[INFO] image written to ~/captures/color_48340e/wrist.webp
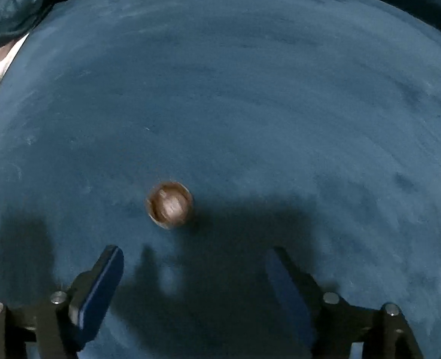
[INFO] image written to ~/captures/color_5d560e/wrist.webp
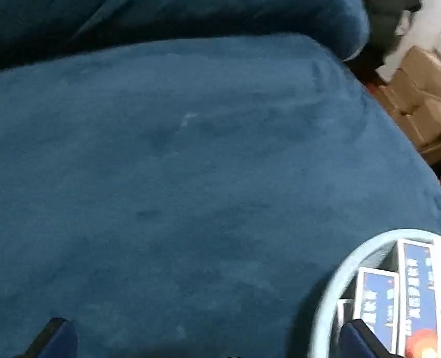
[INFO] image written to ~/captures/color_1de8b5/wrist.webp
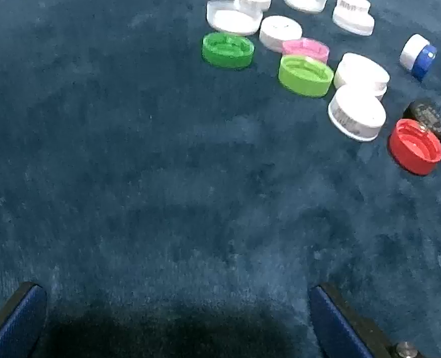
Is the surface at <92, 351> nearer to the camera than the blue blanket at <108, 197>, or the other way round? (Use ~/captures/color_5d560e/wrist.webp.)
surface at <92, 351>
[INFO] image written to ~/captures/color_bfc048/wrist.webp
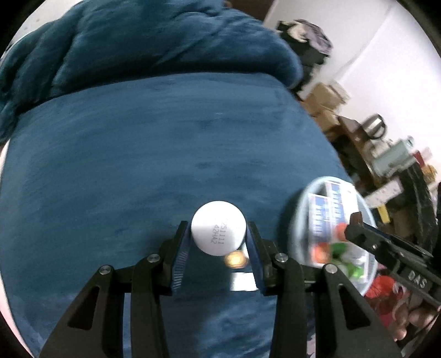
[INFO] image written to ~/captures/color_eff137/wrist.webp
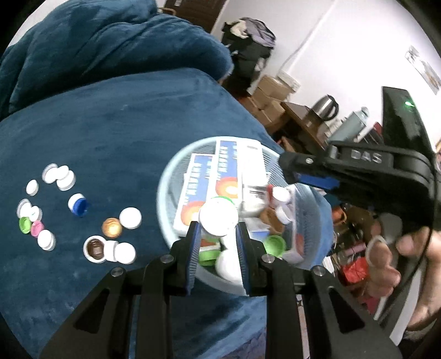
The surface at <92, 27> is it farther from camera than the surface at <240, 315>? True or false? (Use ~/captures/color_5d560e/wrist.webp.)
True.
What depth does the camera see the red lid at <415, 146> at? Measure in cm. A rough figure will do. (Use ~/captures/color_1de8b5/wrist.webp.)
14
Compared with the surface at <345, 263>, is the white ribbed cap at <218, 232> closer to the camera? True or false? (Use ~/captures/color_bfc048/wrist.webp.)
True.
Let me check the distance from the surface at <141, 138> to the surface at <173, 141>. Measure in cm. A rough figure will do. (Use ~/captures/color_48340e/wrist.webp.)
3
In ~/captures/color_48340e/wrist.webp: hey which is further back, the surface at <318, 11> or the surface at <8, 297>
surface at <318, 11>
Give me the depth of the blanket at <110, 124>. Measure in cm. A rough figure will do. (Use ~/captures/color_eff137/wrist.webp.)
31
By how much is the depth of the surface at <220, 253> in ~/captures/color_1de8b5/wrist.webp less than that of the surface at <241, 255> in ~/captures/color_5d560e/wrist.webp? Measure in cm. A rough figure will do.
20
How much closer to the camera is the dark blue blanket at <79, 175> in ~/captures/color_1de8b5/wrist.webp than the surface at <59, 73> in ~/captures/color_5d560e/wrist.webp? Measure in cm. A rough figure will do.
33
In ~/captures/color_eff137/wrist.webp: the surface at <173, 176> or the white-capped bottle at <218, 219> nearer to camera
white-capped bottle at <218, 219>
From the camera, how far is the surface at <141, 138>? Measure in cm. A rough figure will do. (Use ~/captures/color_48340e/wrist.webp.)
17
